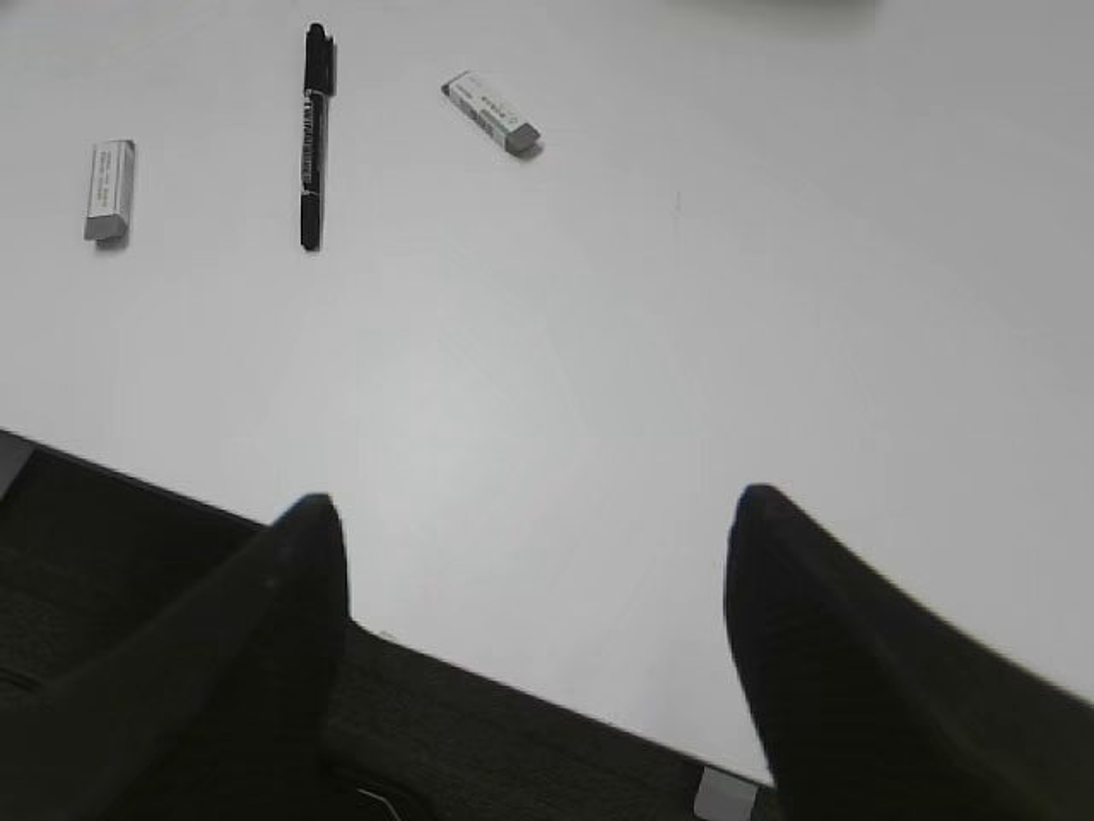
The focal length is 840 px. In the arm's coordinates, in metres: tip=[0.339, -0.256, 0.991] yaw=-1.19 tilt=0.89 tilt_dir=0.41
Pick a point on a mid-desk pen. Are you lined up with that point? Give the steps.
Mid-desk pen: pixel (313, 127)
Where the gripper would land, going straight down: (553, 707)
Offset right in the image ~ -0.114 m
Offset up in the image ~ 0.271 m
Image right, in the arm's axes = (cos(yaw), sin(yaw)) = (cos(-1.19), sin(-1.19)) = (0.372, -0.928)
Image up, in the arm's axes = (-sin(yaw), cos(yaw)) = (0.928, 0.372)
Move = offset right * image right + offset up * image up = -0.114 * (0.372, -0.928) + 0.271 * (0.928, 0.372) = (0.209, 0.207) m
Goal = tip + move = (0.339, -0.256) + (0.209, 0.207) = (0.548, -0.049) m
Distance to move = sqrt(0.209**2 + 0.207**2) = 0.294 m
Lined up (within 0.02 m)? 0.294 >= 0.02, so no
